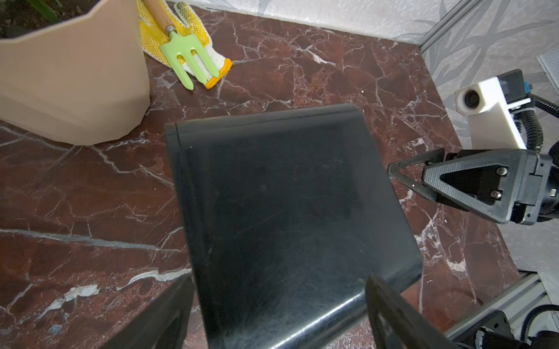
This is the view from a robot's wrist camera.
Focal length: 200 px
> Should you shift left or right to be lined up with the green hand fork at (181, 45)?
Left.
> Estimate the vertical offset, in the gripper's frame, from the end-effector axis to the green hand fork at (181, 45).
Up by 12.2 cm.
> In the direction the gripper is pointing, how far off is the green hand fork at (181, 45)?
35.0 cm.
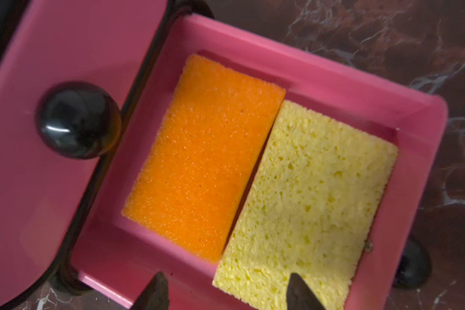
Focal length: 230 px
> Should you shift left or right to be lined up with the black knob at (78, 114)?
Left.
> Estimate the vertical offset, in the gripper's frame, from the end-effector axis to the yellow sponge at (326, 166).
Up by 1.5 cm.
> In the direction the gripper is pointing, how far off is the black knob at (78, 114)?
2.1 cm.
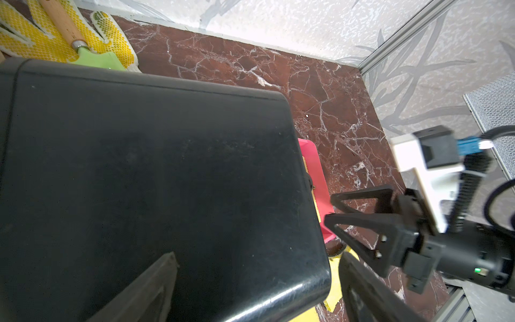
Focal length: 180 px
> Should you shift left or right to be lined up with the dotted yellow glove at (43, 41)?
Left.
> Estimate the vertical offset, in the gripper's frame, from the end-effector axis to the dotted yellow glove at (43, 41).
Up by 11.3 cm.
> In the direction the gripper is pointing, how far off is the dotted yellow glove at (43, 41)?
23.7 cm.
